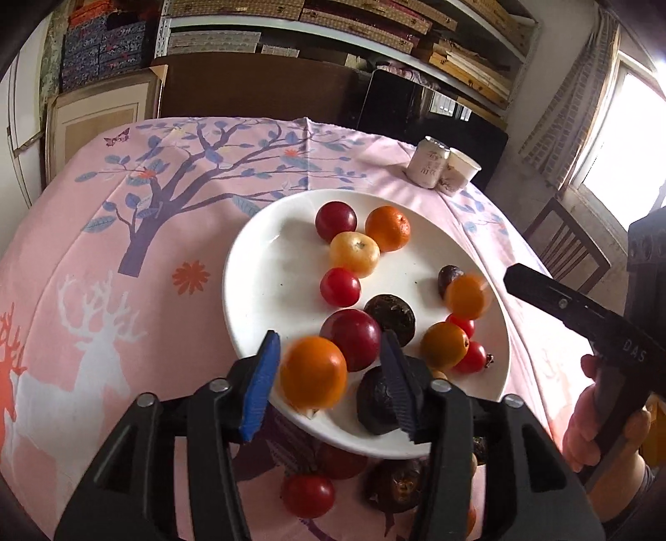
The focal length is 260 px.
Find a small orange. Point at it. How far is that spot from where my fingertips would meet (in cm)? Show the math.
Where the fingertips would meet: at (328, 340), depth ~ 13.1 cm
Small orange: at (387, 224), depth ~ 23.9 cm
Ahead = object depth - fingertip depth = 23.9 - 13.1 = 10.8 cm
Right of the fingertips ~ 5.6 cm
Down from the fingertips ~ -8.3 cm
Straight-line distance = sqrt(ahead**2 + right**2 + down**2) = sqrt(10.8**2 + 5.6**2 + (-8.3)**2) = 14.7 cm
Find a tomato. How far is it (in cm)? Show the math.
Location: (338, 286)
Edge pixels: (326, 273), (355, 303)
Size in pixels = sqrt((355 - 326)**2 + (303 - 273)**2) = 42 px
Physical size ~ 3.1 cm
Depth = focal length * physical size / size in pixels = 260 * 3.1 / 42 = 19.2 cm
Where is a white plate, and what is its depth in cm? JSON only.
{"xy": [276, 265], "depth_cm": 20.8}
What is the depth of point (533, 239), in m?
0.82
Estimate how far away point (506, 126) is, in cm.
115.3
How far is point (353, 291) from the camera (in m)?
0.19
